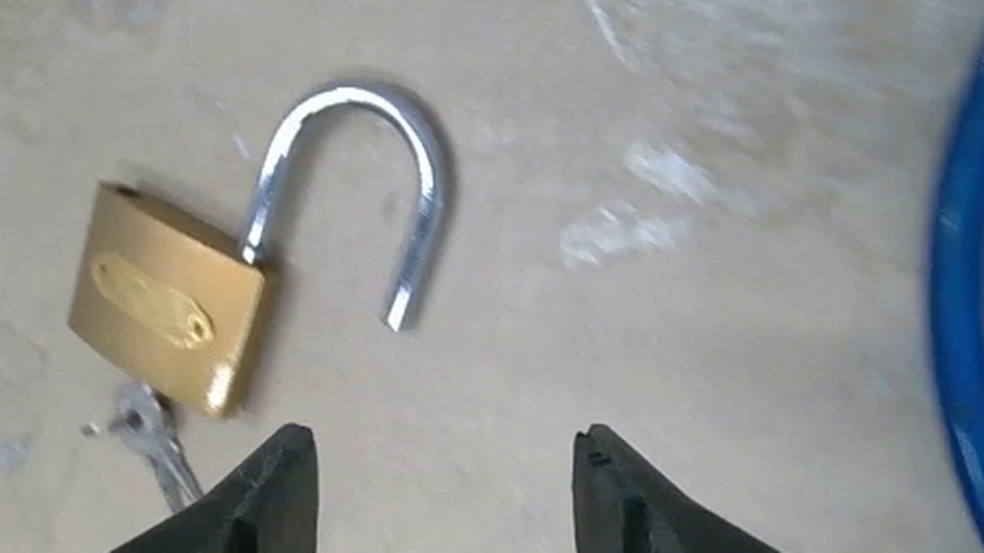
| TCP to the brass padlock at (176, 283) along tool axis | 10.9 cm |
| forward gripper travel left to the shackle at (377, 97) | 13.0 cm |
| fingertip-to-small silver key at (145, 420) lateral offset | left by 10.2 cm |
| gripper lateral delta to the brass padlock at (176, 283) | left by 8.1 cm |
